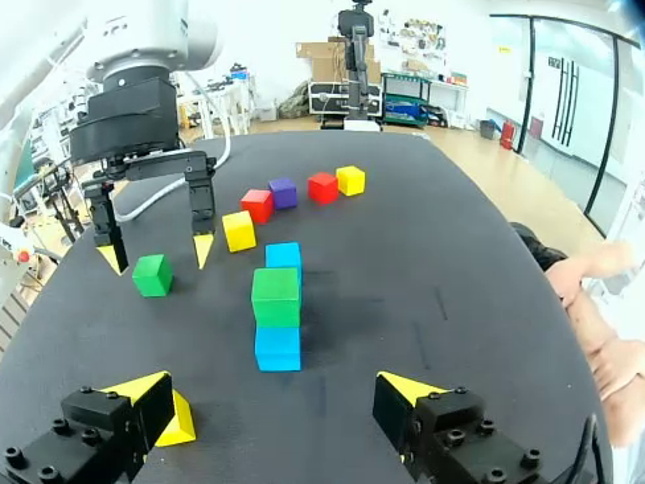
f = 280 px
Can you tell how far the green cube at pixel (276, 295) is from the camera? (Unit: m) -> It's roughly 0.176 metres from the lens.
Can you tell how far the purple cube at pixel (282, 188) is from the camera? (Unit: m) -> It's roughly 0.339 metres from the lens.
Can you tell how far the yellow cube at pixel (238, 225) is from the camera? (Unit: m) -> It's roughly 0.288 metres from the lens.
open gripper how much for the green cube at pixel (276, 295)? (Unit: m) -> Looks like 0.030 metres.
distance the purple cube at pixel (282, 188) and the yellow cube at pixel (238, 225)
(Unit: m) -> 0.089 metres
